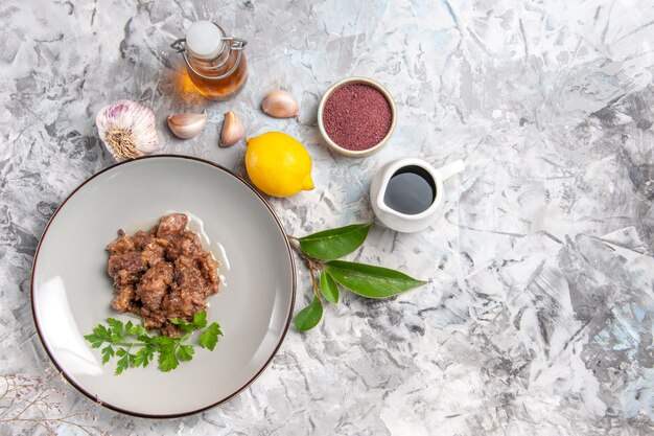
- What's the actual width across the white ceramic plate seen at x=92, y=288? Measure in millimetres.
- 261 millimetres
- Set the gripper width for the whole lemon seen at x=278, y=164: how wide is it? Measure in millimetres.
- 59 millimetres
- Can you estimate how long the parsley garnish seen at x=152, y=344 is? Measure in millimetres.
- 130 millimetres
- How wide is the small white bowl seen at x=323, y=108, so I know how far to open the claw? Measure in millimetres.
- 80 millimetres
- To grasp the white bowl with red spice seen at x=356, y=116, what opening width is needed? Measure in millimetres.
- 79 millimetres
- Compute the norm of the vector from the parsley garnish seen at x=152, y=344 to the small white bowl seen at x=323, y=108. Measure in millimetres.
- 292 millimetres
